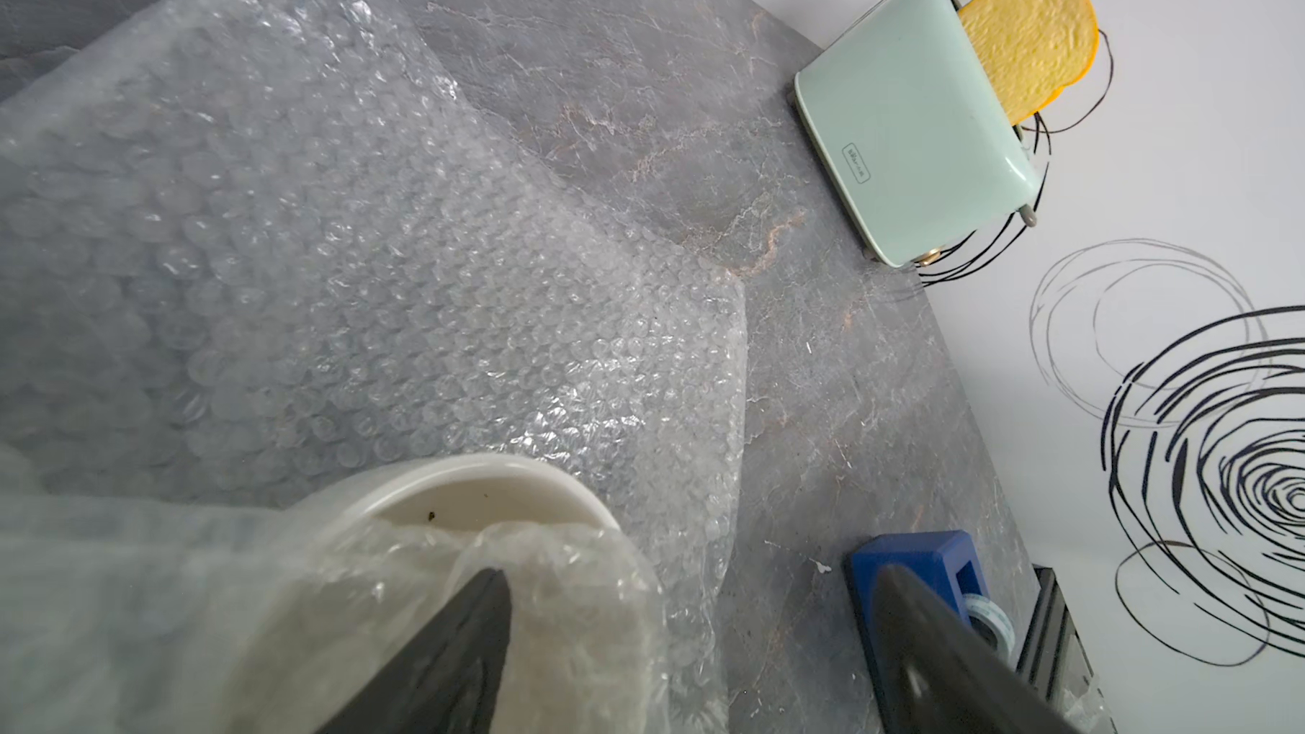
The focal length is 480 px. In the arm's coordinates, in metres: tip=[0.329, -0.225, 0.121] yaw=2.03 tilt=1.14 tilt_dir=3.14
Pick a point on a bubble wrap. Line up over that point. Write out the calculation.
Bubble wrap: pixel (360, 264)
Where the gripper would land: (456, 582)
Error right in the image: about -0.056 m
Error up in the image: about 0.098 m
Image right, in the arm's axes = (cos(yaw), sin(yaw)) = (cos(2.03), sin(2.03)) = (-0.443, 0.896)
Image up, in the arm's axes = (-sin(yaw), cos(yaw)) = (-0.896, -0.443)
Move = error right * image right + error up * image up = -0.056 * (-0.443, 0.896) + 0.098 * (-0.896, -0.443) = (-0.063, -0.094) m
New position = tip + move = (0.329, -0.225) + (-0.063, -0.094) = (0.266, -0.319) m
Distance to move = sqrt((-0.063)^2 + (-0.094)^2) = 0.113 m
Lined up before the move (within 0.02 m)? 0.113 >= 0.02, so no
